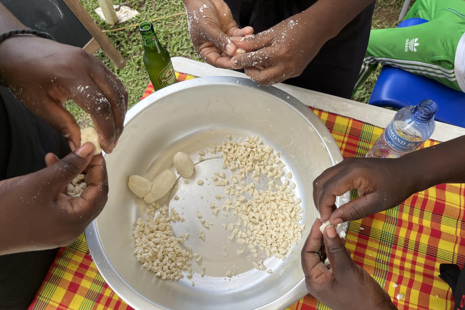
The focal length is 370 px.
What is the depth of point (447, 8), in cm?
91.2
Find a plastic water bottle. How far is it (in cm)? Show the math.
Position in the image: (406, 131)
Edge pixels: (374, 157), (437, 105)
Size in pixels = sqrt((437 - 374)**2 + (157 - 105)**2) = 82 px
Physical size ~ 13.9 cm
Depth = focal length * physical size / size in pixels = 370 * 13.9 / 82 = 62.7 cm
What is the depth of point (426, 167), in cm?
52.4
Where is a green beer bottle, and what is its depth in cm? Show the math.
Position in the image: (156, 58)
Edge pixels: (143, 21), (165, 86)
Size in pixels = sqrt((165 - 143)**2 + (86 - 21)**2) = 69 px
Physical size ~ 14.2 cm
Depth = focal length * physical size / size in pixels = 370 * 14.2 / 69 = 76.1 cm
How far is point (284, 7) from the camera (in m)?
0.733
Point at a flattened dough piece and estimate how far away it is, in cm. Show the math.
Position in the image: (161, 186)
Edge pixels: (147, 201), (173, 172)
Size in pixels = sqrt((173 - 147)**2 + (201 - 172)**2) = 39 px
Physical size ~ 7.8 cm
Depth = focal length * physical size / size in pixels = 370 * 7.8 / 39 = 74.0 cm
